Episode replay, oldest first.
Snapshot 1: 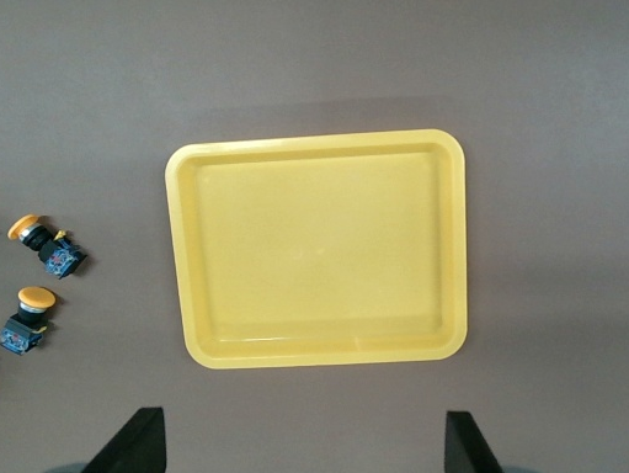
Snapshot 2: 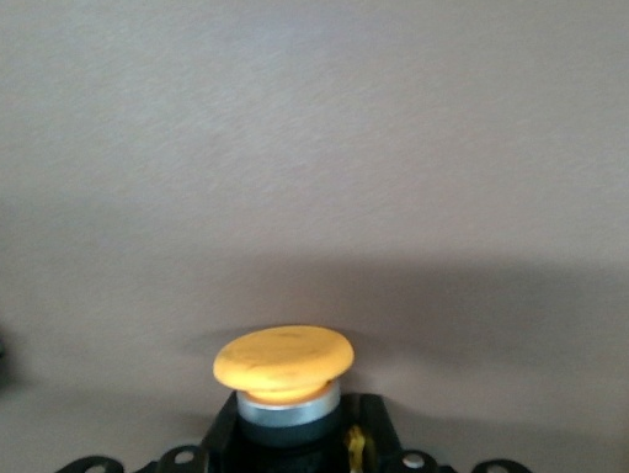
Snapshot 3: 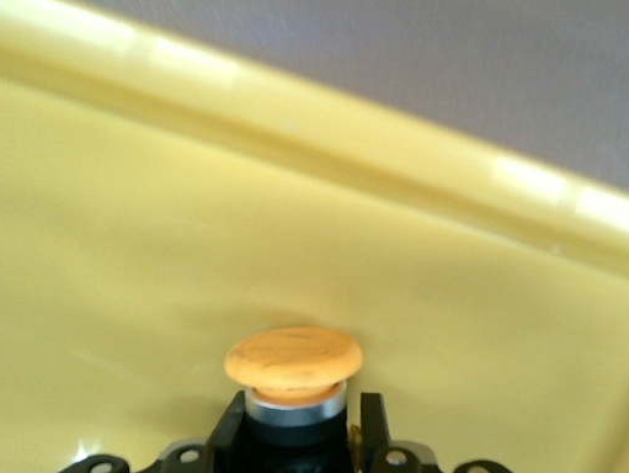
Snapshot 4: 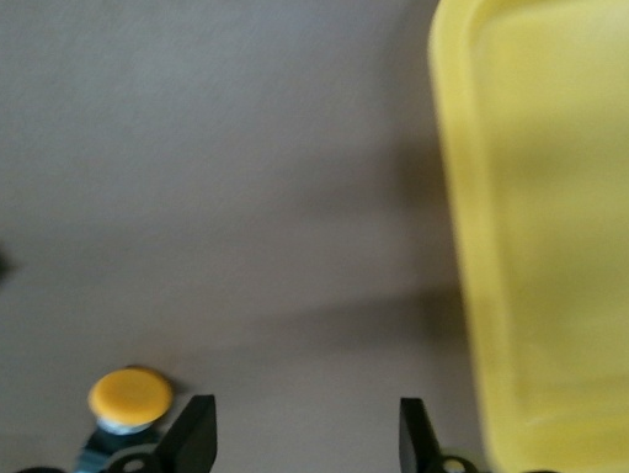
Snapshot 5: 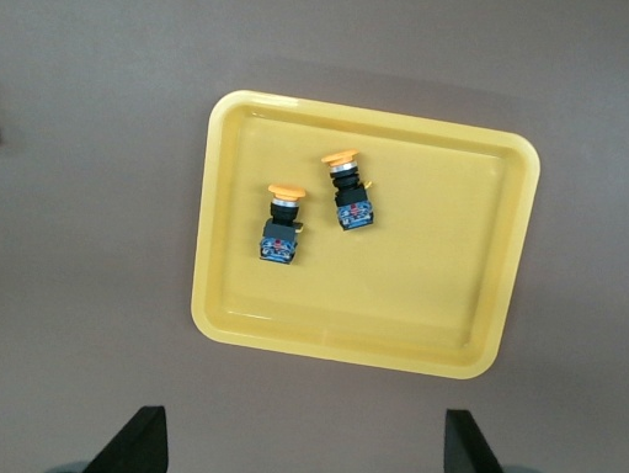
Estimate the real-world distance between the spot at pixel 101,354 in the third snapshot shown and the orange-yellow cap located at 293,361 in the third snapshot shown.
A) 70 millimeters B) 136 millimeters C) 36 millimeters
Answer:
A)
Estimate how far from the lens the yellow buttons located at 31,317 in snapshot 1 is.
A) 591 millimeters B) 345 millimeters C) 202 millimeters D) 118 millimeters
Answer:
A)
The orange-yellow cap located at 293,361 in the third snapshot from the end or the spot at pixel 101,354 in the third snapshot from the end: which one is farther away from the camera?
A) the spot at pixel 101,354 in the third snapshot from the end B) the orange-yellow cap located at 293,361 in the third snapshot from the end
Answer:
A)
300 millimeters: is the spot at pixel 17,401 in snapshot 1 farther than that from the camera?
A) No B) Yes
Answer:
B)
